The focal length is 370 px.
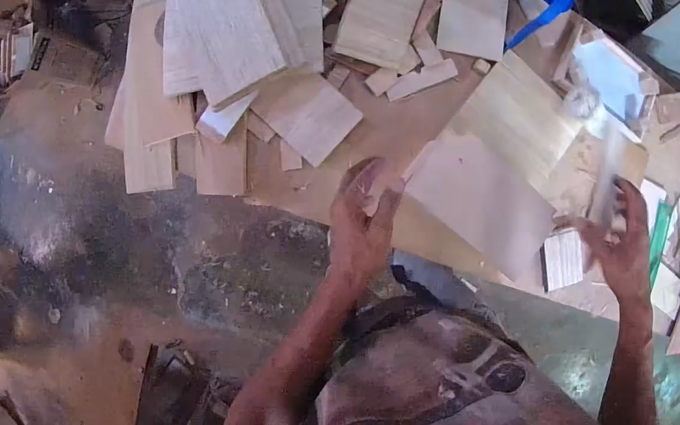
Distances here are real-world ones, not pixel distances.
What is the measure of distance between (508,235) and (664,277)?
0.490m

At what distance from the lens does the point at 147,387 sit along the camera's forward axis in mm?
1433

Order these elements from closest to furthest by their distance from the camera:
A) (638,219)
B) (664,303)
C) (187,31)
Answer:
(638,219), (187,31), (664,303)

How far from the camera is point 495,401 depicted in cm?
24.8

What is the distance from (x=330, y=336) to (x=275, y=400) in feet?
0.302

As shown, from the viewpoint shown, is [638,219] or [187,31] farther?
[187,31]

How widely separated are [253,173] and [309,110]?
0.127 metres

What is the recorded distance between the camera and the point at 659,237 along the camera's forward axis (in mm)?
551

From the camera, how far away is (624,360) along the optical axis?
301 mm

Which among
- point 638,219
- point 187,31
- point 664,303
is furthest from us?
point 664,303

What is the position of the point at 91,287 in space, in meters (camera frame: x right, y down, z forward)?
(-1.171, 0.317, 1.407)

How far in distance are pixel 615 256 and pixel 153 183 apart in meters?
0.650

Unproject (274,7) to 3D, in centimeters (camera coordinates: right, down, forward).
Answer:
(-10.0, -27.7, 44.7)

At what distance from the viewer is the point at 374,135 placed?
1.835ft

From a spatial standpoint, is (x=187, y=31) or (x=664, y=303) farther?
(x=664, y=303)

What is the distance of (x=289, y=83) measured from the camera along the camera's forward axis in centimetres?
51.0

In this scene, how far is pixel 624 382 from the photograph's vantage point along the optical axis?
28.7cm

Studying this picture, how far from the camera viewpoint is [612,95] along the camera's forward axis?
53.2 cm

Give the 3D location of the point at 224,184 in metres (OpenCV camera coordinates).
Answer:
(-0.175, -0.043, 0.541)

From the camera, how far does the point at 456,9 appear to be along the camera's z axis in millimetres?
505

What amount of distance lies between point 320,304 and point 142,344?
1.432 m

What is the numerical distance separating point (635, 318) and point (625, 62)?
0.522 m
